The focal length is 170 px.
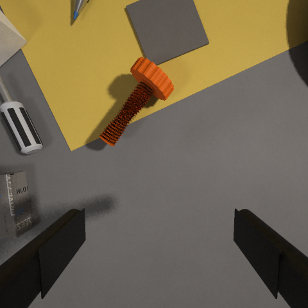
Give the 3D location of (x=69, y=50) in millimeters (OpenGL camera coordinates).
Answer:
(-100, 124, -208)

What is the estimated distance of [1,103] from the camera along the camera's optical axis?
0.216 meters

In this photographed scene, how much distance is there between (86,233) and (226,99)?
0.241m

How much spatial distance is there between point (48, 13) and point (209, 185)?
282mm

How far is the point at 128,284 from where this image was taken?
220 millimetres

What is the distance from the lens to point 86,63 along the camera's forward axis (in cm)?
20.8

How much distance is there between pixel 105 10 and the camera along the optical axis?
0.205 m

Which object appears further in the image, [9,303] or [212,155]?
[212,155]

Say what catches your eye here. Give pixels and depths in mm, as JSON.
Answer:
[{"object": "tile", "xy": [167, 28], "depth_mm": 199}, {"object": "screwdriver", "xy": [18, 120], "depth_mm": 194}, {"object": "bolt", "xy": [139, 97], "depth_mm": 176}]

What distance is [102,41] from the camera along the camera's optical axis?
0.677 ft

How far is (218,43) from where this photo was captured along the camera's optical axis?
20.1 cm

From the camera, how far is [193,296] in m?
0.217

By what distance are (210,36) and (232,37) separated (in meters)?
0.026

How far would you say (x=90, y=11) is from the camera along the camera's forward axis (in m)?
0.205

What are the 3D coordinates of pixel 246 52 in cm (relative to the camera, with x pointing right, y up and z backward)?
(11.1, 12.1, -20.0)

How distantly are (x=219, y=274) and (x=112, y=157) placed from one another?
0.659 feet
